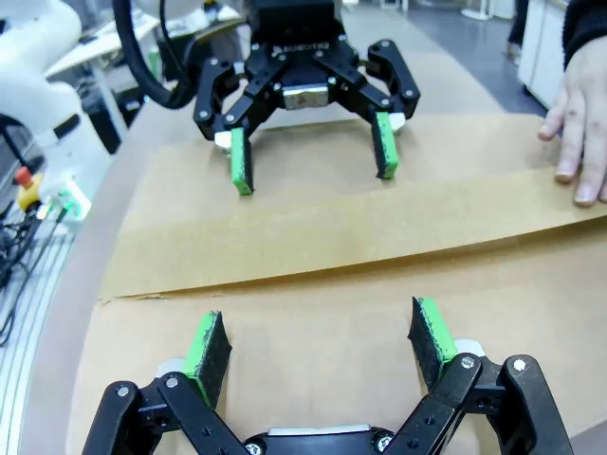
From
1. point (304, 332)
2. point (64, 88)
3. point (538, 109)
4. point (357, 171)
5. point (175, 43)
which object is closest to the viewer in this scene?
point (304, 332)

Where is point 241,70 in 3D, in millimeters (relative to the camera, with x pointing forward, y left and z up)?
(236, 46, 122)

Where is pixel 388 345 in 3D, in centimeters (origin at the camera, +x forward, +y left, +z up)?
(13.8, -3.6, -4.6)

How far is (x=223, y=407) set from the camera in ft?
0.416

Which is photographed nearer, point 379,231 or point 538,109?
point 379,231

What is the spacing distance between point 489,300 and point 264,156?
17.0 cm

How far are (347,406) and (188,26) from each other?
1613 mm

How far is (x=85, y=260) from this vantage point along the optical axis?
1.107 ft

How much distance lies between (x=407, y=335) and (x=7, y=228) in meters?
0.790

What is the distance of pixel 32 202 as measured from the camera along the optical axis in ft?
1.969

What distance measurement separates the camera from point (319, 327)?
0.482 ft

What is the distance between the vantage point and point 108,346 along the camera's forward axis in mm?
149

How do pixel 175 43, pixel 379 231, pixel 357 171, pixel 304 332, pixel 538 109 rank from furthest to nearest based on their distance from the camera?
pixel 538 109 → pixel 175 43 → pixel 357 171 → pixel 379 231 → pixel 304 332

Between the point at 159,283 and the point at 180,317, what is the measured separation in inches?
1.00

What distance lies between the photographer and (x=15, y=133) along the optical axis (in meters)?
2.024

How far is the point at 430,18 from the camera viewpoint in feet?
10.843

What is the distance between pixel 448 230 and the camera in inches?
6.88

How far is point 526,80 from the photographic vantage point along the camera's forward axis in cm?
202.2

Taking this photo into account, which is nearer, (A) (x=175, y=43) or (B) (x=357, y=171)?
(B) (x=357, y=171)

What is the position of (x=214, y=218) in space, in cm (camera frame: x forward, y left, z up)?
(19.9, 5.2, 1.0)

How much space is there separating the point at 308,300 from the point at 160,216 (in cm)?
11.4

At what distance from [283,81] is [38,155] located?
289.6 centimetres

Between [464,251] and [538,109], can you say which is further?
[538,109]
